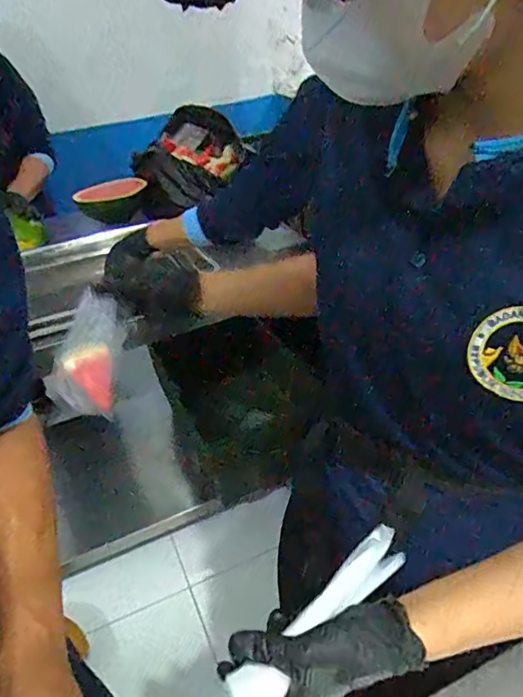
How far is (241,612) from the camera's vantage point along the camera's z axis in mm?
1438

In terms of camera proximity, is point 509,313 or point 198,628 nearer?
point 509,313

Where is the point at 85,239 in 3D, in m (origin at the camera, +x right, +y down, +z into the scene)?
(-0.465, -0.287, 1.398)

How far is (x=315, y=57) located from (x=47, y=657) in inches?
16.38

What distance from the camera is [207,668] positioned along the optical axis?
135.9cm

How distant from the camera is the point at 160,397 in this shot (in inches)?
67.85

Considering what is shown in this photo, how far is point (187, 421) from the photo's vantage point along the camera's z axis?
1.70 m

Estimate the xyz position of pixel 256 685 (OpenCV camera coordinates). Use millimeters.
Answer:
(-3, 252, 396)

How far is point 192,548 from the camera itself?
1622 millimetres

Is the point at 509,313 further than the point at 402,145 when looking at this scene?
No

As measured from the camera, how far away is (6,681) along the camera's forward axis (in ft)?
0.91

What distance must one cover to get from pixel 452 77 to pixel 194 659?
4.868ft

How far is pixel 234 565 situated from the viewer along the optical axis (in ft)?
5.05

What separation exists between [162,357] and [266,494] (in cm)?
52.7

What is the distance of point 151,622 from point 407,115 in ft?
4.92

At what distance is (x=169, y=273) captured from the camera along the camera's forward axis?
4.477 ft

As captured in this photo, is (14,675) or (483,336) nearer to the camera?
(14,675)

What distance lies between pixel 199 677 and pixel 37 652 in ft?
4.10

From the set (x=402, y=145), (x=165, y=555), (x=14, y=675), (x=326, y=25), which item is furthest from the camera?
(x=165, y=555)

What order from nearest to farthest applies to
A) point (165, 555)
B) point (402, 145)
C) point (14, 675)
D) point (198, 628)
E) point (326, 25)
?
point (14, 675) → point (326, 25) → point (402, 145) → point (198, 628) → point (165, 555)

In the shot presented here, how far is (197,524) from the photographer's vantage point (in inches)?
65.14

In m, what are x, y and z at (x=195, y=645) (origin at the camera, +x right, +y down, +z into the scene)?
(-0.176, 0.794, 1.413)

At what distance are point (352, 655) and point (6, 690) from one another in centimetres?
22.9
